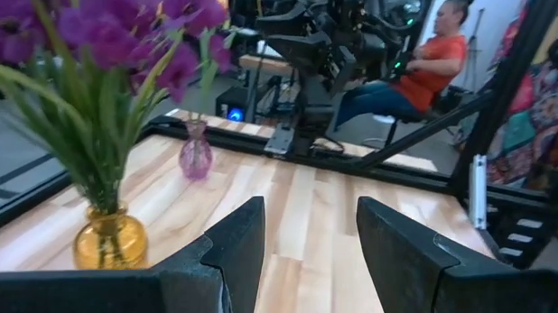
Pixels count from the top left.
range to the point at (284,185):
23.5 inches.
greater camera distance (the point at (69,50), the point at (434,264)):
The point at (69,50).
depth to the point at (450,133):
160.7 inches.
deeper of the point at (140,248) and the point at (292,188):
The point at (292,188).
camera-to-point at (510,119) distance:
110.8 inches.
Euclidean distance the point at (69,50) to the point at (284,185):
17.8 inches.
